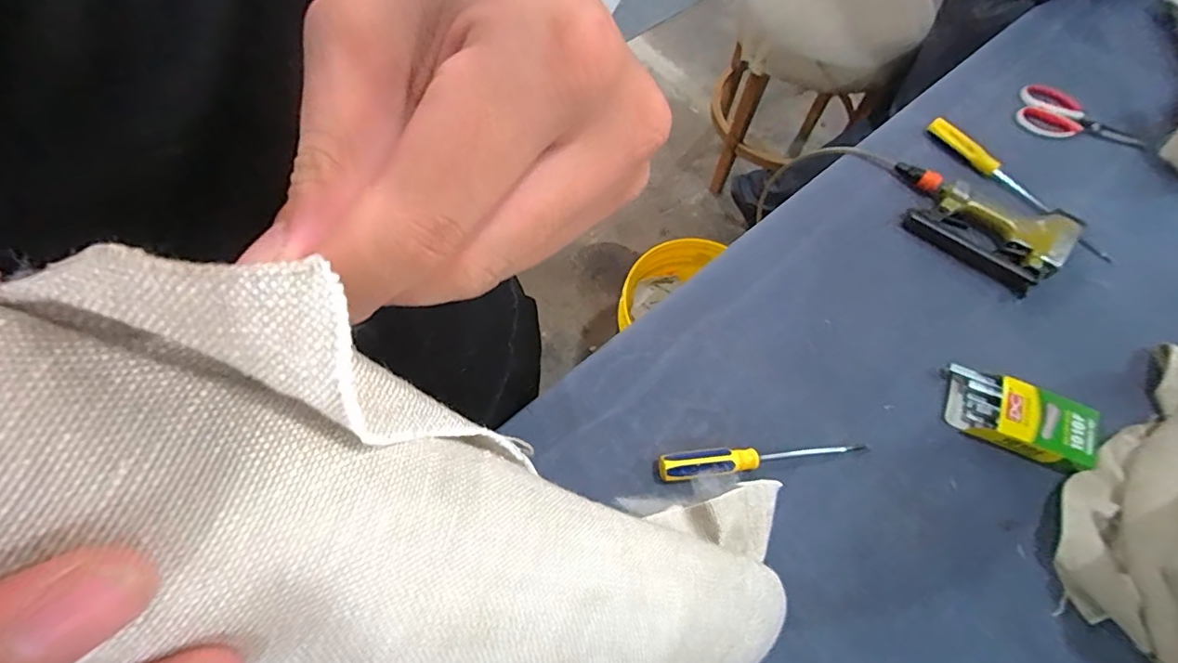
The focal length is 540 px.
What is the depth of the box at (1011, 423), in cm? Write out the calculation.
Opposite edges: (946, 387), (1097, 448)
Real size ~ 19.2 cm
Apparent size = sqrt((1097 - 946)**2 + (448 - 387)**2) = 163 px
Distance from the camera = focal length * real size / apparent size = 540 * 19.2 / 163 = 63.6 cm
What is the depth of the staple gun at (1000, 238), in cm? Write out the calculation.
Opposite edges: (895, 172), (1083, 232)
Real size ~ 27.3 cm
Apparent size = sqrt((1083 - 895)**2 + (232 - 172)**2) = 197 px
Distance from the camera = focal length * real size / apparent size = 540 * 27.3 / 197 = 74.8 cm
